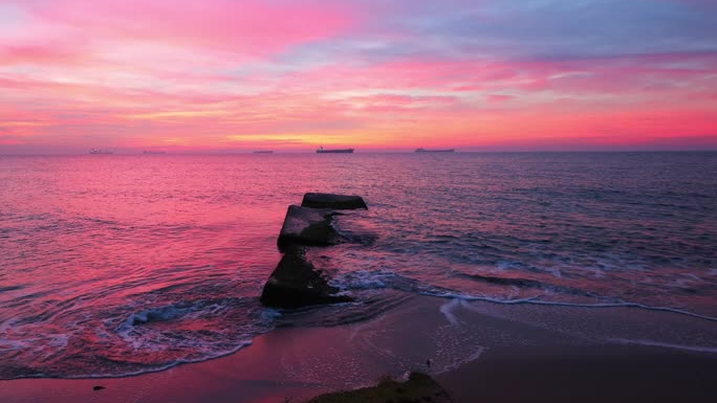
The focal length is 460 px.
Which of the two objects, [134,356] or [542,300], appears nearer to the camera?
[134,356]

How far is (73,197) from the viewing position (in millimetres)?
32809

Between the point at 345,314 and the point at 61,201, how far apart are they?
95.6 feet

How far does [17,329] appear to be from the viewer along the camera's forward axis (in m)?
7.89

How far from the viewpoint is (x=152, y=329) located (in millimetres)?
8261

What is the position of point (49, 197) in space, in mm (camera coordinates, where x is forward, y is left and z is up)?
(31984, 23772, 255)

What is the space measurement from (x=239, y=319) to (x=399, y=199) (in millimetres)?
26286

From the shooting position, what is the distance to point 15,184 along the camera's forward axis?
42978 millimetres

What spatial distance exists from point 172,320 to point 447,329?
5.39m

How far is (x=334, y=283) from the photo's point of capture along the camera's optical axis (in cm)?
1162

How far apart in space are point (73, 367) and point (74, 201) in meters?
28.5

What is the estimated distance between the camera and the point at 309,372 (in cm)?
688

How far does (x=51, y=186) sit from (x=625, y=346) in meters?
48.1

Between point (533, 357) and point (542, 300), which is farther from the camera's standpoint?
point (542, 300)

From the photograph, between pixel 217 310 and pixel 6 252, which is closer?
pixel 217 310

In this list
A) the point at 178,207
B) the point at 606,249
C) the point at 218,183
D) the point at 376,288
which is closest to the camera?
the point at 376,288

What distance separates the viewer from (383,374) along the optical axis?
22.4 ft

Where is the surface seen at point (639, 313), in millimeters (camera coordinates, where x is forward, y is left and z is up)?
(10186, -5624, -2326)

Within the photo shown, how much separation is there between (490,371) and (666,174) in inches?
2644

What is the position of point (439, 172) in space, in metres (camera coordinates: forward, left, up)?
(74.69, -11.99, 4.49)

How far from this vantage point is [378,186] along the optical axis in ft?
154

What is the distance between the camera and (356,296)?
10.6 metres

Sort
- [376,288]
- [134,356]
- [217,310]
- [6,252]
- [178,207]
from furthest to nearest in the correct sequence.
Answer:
[178,207], [6,252], [376,288], [217,310], [134,356]
